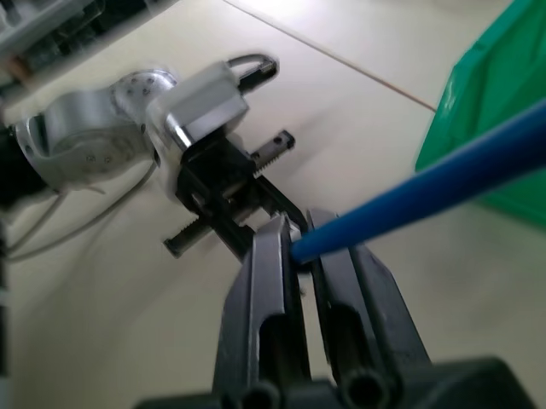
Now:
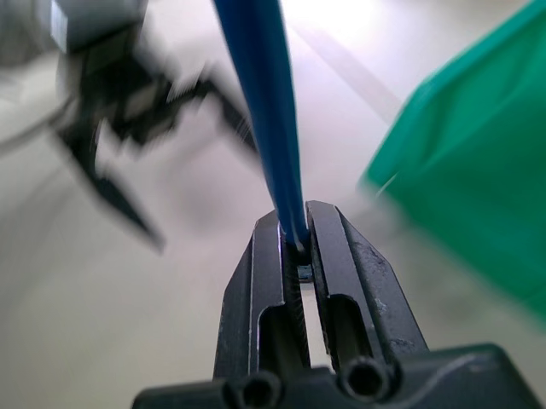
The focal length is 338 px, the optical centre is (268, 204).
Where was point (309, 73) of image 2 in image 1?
[318, 95]
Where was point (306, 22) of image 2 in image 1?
[302, 52]
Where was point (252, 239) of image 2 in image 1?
on the gripper
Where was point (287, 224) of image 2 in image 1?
on the gripper
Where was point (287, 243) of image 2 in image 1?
on the gripper
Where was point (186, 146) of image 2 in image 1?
hidden
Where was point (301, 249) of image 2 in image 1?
on the gripper
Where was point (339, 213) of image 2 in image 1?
on the gripper
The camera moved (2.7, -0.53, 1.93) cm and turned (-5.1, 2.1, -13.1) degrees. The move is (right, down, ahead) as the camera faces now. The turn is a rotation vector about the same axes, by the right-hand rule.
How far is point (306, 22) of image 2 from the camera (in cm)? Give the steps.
Match in image 1: (302, 52)
Lens distortion: small
Corrected for the turn = (302, 52) rotated by (5.1, -2.1, 13.1) degrees = (329, 26)
Parallax in x = 329 − 306 = 23 px
Pixels from centre = 329 − 268 = 61 px
Depth = (focal length × move right − pixels from centre × move ahead) ÷ parallax = (338 × 2.7 − 61 × 1.93) ÷ 23 = (912.6 − 117.73) ÷ 23 = 794.87 ÷ 23 = 34.6 cm
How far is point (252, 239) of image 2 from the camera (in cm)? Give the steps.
Match in image 1: it moves with the camera, so can't triangulate
Estimated depth ≈ 8.2 cm
